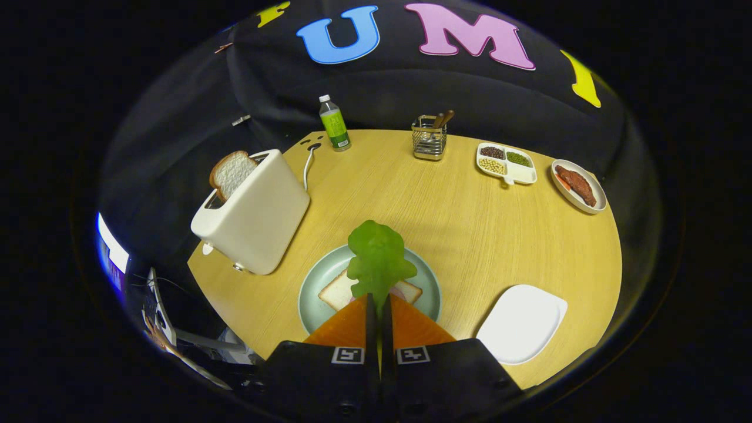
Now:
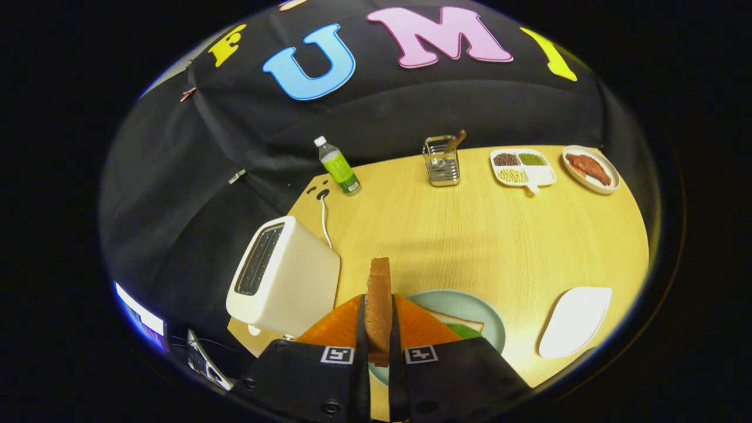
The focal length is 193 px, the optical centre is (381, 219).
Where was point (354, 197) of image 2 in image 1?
[341, 153]
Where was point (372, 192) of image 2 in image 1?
[358, 152]
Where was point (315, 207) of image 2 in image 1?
[303, 155]
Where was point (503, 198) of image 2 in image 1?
[477, 182]
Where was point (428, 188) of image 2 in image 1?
[410, 158]
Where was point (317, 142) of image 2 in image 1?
[321, 98]
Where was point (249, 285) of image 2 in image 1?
[218, 202]
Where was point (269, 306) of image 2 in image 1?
[227, 221]
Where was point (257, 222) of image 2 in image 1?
hidden
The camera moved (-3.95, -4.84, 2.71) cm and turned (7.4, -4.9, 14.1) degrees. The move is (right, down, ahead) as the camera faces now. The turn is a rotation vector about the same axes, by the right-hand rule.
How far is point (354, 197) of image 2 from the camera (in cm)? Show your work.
In image 1: (341, 153)
Lens distortion: too large to triangulate
Depth by eye ≈ 56.6 cm
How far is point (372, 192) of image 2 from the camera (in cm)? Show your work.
In image 1: (358, 152)
Lens distortion: too large to triangulate
Depth by eye ≈ 55.0 cm
